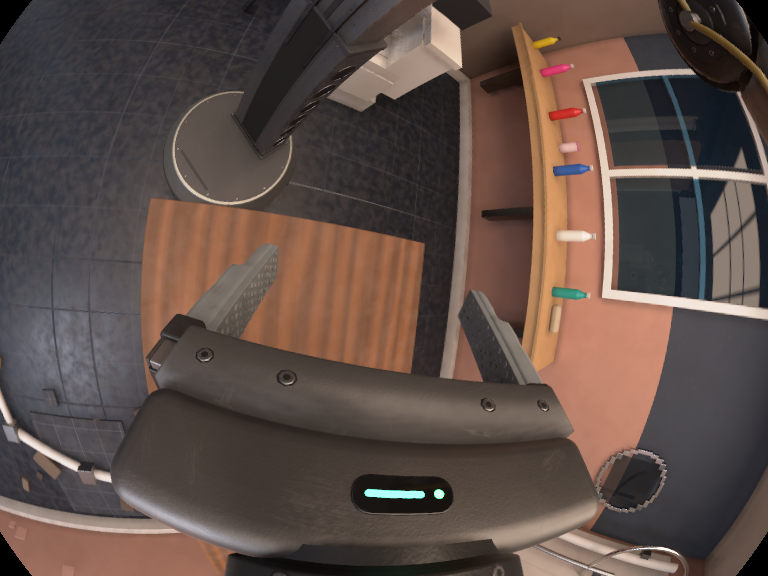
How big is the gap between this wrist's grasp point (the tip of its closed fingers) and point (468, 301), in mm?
55

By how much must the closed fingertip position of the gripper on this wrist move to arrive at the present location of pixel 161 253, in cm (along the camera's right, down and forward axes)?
(-34.2, -5.1, 17.5)

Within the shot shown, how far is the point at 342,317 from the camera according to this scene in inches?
21.61

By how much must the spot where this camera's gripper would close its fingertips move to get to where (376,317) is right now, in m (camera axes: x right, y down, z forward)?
(-0.011, 0.068, 0.450)

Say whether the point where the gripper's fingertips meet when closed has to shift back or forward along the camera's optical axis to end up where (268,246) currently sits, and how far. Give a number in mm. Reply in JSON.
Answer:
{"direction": "back", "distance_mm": 19}

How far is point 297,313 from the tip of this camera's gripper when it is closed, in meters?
0.372

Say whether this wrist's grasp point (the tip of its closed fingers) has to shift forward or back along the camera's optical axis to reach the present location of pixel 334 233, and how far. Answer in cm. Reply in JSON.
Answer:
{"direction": "forward", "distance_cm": 36.7}

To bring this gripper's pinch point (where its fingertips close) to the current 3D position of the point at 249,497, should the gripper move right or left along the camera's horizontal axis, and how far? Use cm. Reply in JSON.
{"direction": "left", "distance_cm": 1.6}

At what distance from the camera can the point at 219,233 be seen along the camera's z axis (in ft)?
1.265

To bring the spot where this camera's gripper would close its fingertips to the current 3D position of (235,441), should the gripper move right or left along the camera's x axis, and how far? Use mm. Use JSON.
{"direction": "left", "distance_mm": 21}

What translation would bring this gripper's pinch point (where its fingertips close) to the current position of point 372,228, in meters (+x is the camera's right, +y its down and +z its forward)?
(-0.060, -0.337, 1.388)

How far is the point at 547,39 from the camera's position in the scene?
3.431 ft

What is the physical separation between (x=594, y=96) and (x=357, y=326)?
2050 mm

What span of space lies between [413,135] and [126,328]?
77.96 inches

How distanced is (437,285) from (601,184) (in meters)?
1.319

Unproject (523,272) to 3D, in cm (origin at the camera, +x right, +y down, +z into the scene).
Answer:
(90.8, -10.1, 162.5)

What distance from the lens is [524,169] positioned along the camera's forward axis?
5.258ft

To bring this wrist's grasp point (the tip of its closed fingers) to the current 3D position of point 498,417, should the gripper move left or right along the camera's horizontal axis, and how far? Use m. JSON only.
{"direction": "right", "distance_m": 0.035}

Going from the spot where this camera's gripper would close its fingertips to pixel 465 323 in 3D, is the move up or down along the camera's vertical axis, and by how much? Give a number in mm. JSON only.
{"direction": "down", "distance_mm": 23}

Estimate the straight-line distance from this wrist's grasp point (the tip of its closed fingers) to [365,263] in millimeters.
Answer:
423
